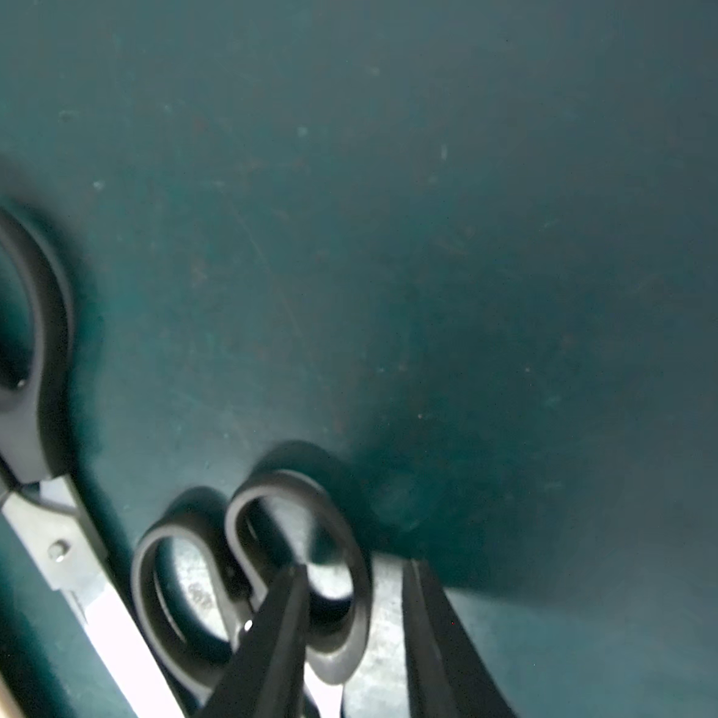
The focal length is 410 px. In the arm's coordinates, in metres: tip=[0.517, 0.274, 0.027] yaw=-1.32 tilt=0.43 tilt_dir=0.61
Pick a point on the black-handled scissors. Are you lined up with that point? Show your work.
Black-handled scissors: at (239, 566)
Where the gripper would land: (342, 583)
Offset right in the image ≈ -0.025 m
Offset up in the image ≈ 0.001 m
Image right, in the arm's axes = (cos(yaw), sin(yaw)) = (cos(-1.32), sin(-1.32)) = (0.248, -0.969)
Image up, in the arm's axes = (-sin(yaw), cos(yaw)) = (0.969, 0.248)
Move = offset right × image right + offset up × image up = -0.025 × (0.248, -0.969) + 0.001 × (0.969, 0.248) = (-0.005, 0.024) m
Target = tip + move = (0.517, 0.274) + (-0.005, 0.024) = (0.512, 0.298) m
Distance to move = √((-0.005)² + 0.024²) = 0.025 m
Lined up (within 0.02 m)? 0.025 ≥ 0.02, so no
